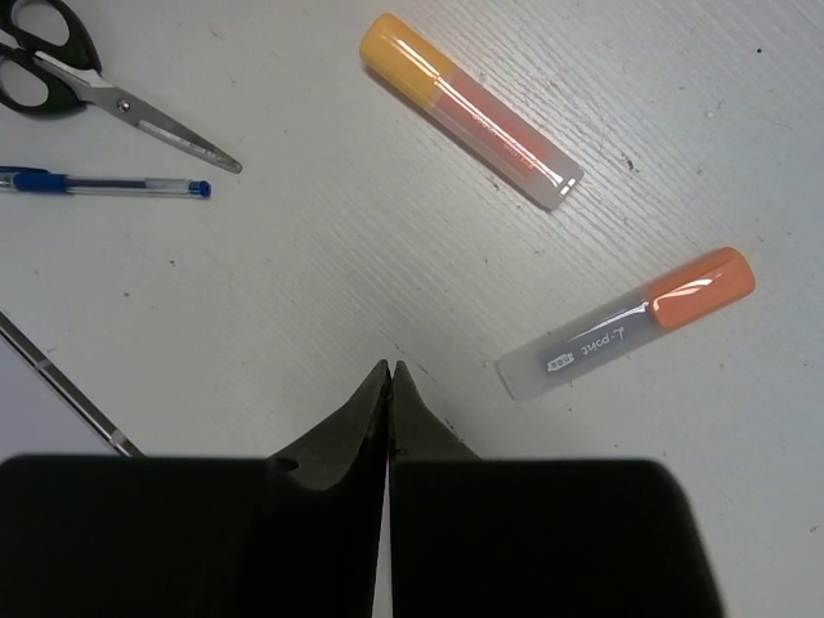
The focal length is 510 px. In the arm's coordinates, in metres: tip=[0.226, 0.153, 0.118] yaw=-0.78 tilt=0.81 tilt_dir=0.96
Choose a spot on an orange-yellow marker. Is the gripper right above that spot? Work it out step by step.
Orange-yellow marker: pixel (395, 52)
Where the gripper would land: (436, 330)
Error right in the image ~ -0.017 m
Error up in the image ~ 0.128 m
Image right, in the arm's axes = (cos(yaw), sin(yaw)) = (cos(-0.78), sin(-0.78)) = (0.711, -0.703)
Image up, in the arm's axes = (-sin(yaw), cos(yaw)) = (0.703, 0.711)
Move = error right * image right + error up * image up = -0.017 * (0.711, -0.703) + 0.128 * (0.703, 0.711) = (0.078, 0.103) m
Goal = tip + move = (0.226, 0.153) + (0.078, 0.103) = (0.304, 0.256) m
Distance to move = sqrt(0.078**2 + 0.103**2) = 0.129 m
Lined up (within 0.02 m)? 0.129 >= 0.02, so no
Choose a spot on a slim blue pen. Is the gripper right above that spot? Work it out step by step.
Slim blue pen: pixel (16, 179)
Where the gripper would land: (436, 330)
Error right in the image ~ -0.233 m
Error up in the image ~ 0.079 m
Image right, in the arm's axes = (cos(yaw), sin(yaw)) = (cos(-0.78), sin(-0.78)) = (0.711, -0.703)
Image up, in the arm's axes = (-sin(yaw), cos(yaw)) = (0.703, 0.711)
Move = error right * image right + error up * image up = -0.233 * (0.711, -0.703) + 0.079 * (0.703, 0.711) = (-0.110, 0.220) m
Goal = tip + move = (0.226, 0.153) + (-0.110, 0.220) = (0.116, 0.373) m
Distance to move = sqrt((-0.110)**2 + 0.220**2) = 0.246 m
Lined up (within 0.02 m)? 0.246 >= 0.02, so no
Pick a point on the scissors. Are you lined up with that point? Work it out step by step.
Scissors: pixel (67, 67)
Where the gripper would land: (436, 330)
Error right in the image ~ -0.199 m
Error up in the image ~ 0.138 m
Image right, in the arm's axes = (cos(yaw), sin(yaw)) = (cos(-0.78), sin(-0.78)) = (0.711, -0.703)
Image up, in the arm's axes = (-sin(yaw), cos(yaw)) = (0.703, 0.711)
Move = error right * image right + error up * image up = -0.199 * (0.711, -0.703) + 0.138 * (0.703, 0.711) = (-0.044, 0.238) m
Goal = tip + move = (0.226, 0.153) + (-0.044, 0.238) = (0.182, 0.391) m
Distance to move = sqrt((-0.044)**2 + 0.238**2) = 0.242 m
Lined up (within 0.02 m)? 0.242 >= 0.02, so no
